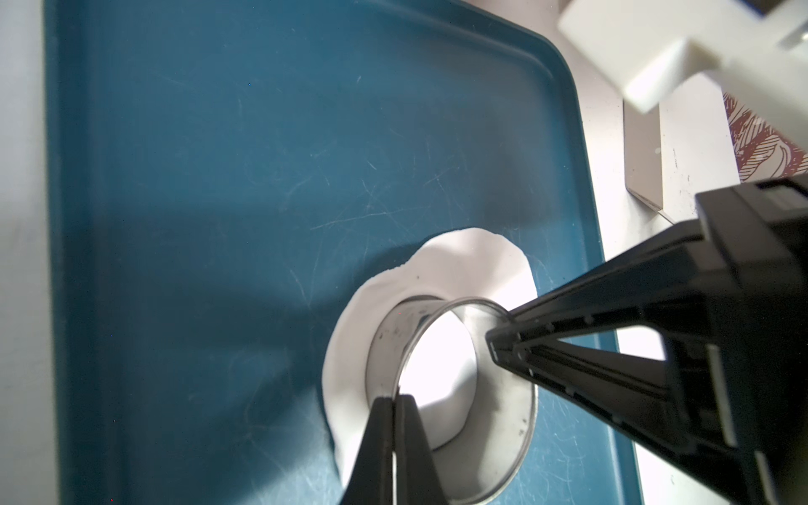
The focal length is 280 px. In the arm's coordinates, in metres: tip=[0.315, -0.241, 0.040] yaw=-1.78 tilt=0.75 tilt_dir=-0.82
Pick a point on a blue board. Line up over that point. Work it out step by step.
Blue board: at (273, 139)
Where the gripper would land: (380, 392)
Offset right in the picture ≈ -0.040 m
Offset up in the picture ≈ 0.092 m
Picture right, in the arm's axes = (cos(yaw), sin(yaw)) = (cos(-1.78), sin(-1.78)) = (-0.208, -0.978)
Picture up, in the arm's axes = (-sin(yaw), cos(yaw)) = (0.978, -0.208)
Move = offset right × picture right + offset up × picture up = -0.040 × (-0.208, -0.978) + 0.092 × (0.978, -0.208) = (0.098, 0.020) m
Goal = tip + move = (0.315, -0.241) + (0.098, 0.020) = (0.413, -0.221) m
Length of the move = √(0.098² + 0.020²) = 0.100 m
Lined up to begin with (within 0.02 m)? 0.100 ≥ 0.02, so no
